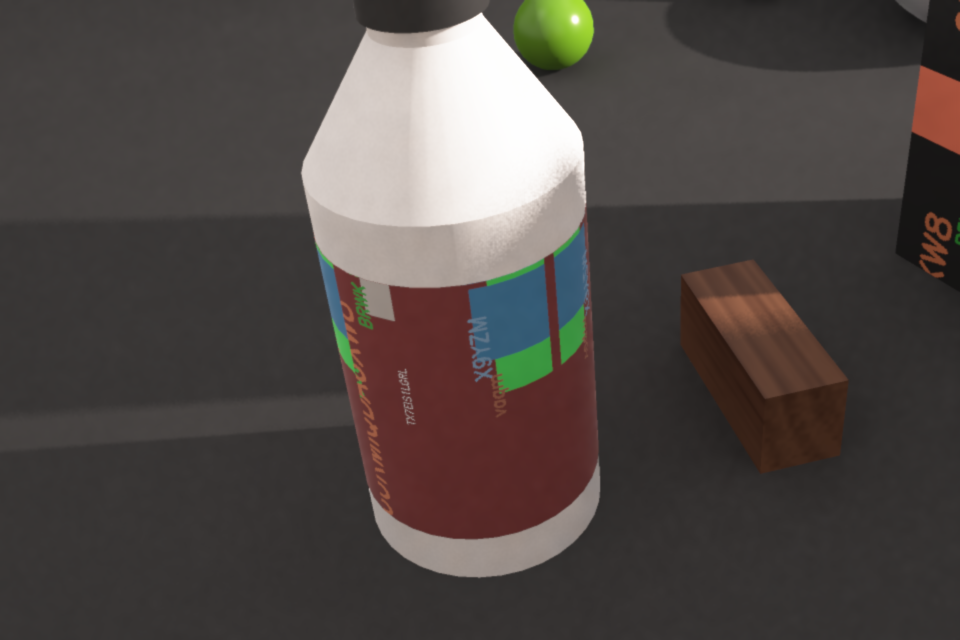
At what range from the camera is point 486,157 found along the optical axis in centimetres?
24.8

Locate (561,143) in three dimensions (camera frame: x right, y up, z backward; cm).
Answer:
(1.9, 4.0, -26.2)

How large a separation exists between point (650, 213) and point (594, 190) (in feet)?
0.10

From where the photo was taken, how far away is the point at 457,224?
24.8 centimetres

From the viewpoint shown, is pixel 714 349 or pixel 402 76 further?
pixel 714 349

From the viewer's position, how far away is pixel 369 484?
322mm

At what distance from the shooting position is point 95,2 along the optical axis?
2.402ft

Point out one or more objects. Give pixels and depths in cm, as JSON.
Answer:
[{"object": "ball", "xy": [553, 32], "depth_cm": 55.1}]

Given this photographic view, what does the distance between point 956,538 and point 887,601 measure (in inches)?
1.21

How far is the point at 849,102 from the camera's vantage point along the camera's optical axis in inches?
20.41

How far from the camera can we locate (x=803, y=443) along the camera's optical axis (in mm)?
331

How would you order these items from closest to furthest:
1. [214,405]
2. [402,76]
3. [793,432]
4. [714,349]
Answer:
[402,76] → [793,432] → [714,349] → [214,405]

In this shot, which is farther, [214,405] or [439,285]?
[214,405]

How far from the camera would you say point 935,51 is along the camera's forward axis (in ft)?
1.20

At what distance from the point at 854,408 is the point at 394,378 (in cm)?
15.7

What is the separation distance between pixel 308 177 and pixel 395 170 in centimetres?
2.9

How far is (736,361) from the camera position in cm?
33.5

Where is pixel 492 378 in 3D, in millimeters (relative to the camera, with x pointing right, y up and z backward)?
(3, -14, -273)
